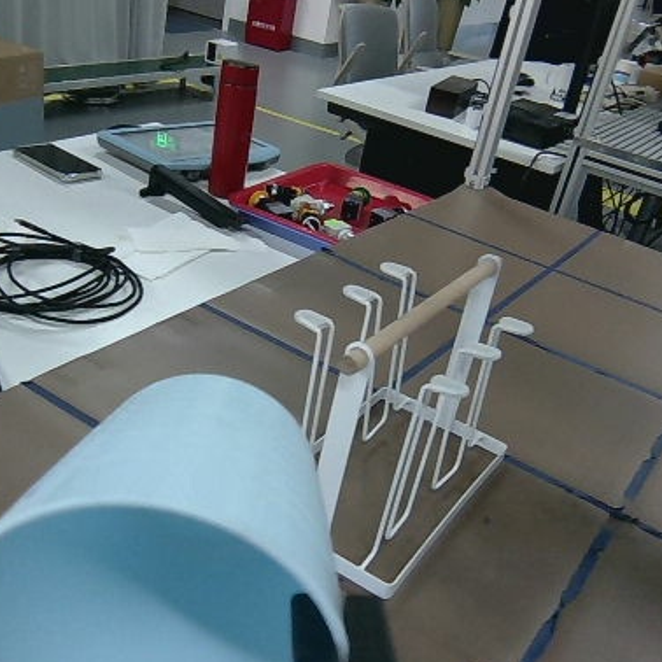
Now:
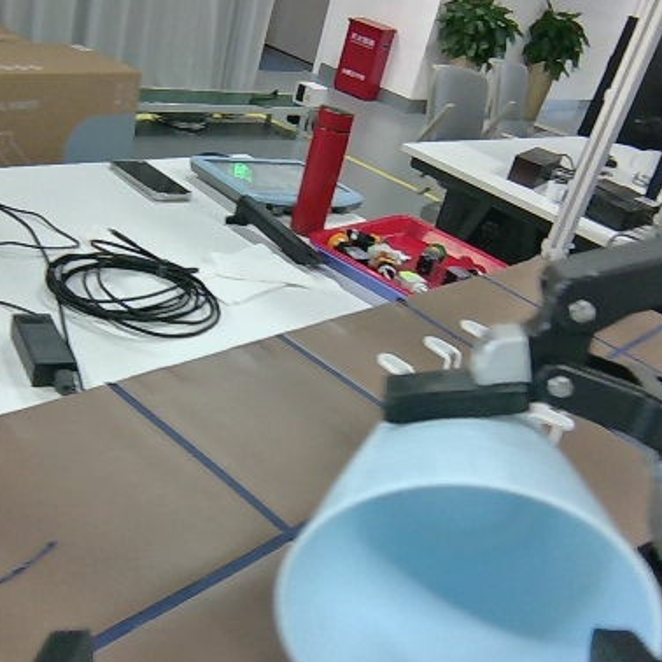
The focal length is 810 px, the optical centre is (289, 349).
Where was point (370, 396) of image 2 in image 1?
[299, 352]
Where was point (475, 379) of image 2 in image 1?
moved
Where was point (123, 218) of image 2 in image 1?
[33, 205]
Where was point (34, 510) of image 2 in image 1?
out of view
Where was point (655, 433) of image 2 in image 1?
moved
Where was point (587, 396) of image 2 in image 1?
moved
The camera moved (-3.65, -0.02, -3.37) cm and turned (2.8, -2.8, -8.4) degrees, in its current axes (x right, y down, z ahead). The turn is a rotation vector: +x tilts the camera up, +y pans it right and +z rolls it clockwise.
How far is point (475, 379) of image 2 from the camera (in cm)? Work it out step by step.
Match in image 1: it moved, so can't triangulate
Depth ≈ 23.5 cm
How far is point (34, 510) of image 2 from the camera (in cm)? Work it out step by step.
Match in image 1: out of view, so can't triangulate
Depth ≈ 59.9 cm
